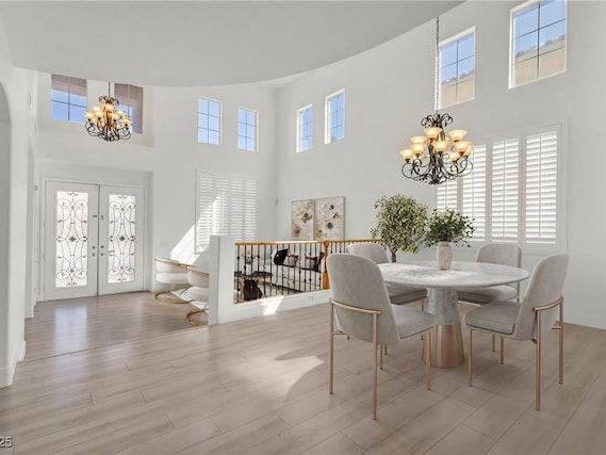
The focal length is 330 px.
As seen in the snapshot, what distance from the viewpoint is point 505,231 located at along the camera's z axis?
16.1 feet

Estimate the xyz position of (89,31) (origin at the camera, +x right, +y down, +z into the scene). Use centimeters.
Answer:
(-135, -124, 204)

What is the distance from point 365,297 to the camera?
2.25 m

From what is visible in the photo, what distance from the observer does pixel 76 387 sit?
97.8 inches

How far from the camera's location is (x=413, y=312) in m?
2.61

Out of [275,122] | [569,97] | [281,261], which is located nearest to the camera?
[569,97]

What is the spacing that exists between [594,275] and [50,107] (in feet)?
29.6

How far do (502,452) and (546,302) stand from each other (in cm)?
109

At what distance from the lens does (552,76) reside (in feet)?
14.8

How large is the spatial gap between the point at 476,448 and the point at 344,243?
4720 mm

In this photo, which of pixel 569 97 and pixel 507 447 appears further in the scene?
pixel 569 97

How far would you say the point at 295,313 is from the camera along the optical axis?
4757 millimetres

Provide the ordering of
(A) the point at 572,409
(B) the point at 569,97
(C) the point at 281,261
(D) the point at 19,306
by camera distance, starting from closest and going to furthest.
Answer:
1. (A) the point at 572,409
2. (D) the point at 19,306
3. (B) the point at 569,97
4. (C) the point at 281,261

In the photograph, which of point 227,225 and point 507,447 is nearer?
point 507,447

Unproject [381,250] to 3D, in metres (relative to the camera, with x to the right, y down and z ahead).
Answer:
(0.97, 0.29, 4.14)

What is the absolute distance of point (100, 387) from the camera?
2.50m

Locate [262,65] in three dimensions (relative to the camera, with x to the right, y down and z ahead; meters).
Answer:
(-0.32, -1.26, 2.57)

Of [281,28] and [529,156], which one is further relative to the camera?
[529,156]

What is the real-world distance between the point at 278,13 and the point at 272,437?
246 cm

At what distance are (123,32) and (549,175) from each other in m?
5.09

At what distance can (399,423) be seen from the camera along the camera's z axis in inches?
82.5

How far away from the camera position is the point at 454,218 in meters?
3.09

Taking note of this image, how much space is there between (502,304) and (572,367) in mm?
931
